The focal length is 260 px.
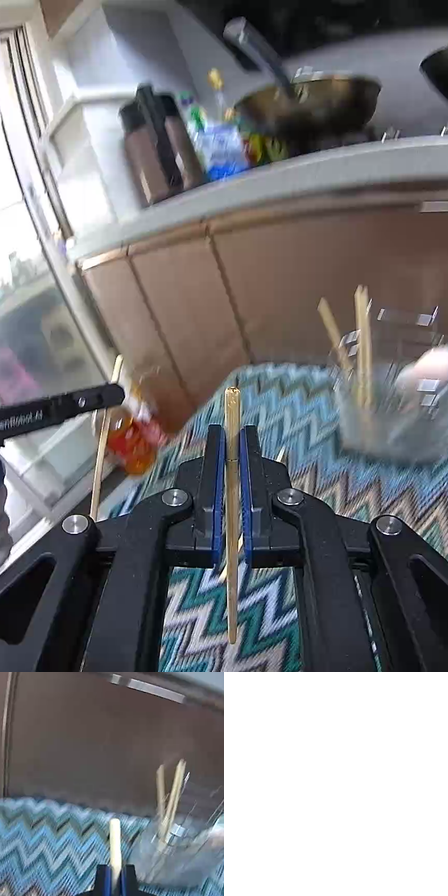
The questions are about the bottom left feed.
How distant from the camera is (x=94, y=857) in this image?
15.93 inches

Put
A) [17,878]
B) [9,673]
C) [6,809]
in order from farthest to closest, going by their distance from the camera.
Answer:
[6,809] > [9,673] > [17,878]

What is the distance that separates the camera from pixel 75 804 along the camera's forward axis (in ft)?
1.658

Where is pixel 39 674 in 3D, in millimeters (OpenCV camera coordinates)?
(-114, -173, 362)

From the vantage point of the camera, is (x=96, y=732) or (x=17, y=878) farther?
(x=96, y=732)

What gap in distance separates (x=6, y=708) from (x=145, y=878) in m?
0.361

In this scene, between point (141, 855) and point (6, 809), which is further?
point (6, 809)

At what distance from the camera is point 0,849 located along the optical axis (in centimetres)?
35.5

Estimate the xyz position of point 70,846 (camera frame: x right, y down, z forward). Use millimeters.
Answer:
(-70, 103, 412)

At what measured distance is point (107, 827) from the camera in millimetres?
475

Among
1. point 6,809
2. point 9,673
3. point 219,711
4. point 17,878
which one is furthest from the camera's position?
point 6,809

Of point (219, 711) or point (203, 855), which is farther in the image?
point (219, 711)

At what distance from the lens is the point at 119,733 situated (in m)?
0.423

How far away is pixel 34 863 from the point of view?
1.188 feet

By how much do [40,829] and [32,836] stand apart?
2.3 centimetres

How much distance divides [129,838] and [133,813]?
6.8 cm

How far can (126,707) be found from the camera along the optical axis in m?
0.396

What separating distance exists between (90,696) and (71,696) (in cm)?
2.9

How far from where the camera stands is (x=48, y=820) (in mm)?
448

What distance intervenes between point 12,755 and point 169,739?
0.928 feet

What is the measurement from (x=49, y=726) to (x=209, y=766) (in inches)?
11.79

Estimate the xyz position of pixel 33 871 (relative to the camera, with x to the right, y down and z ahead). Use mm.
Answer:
(-117, 128, 349)

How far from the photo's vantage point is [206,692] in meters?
0.378
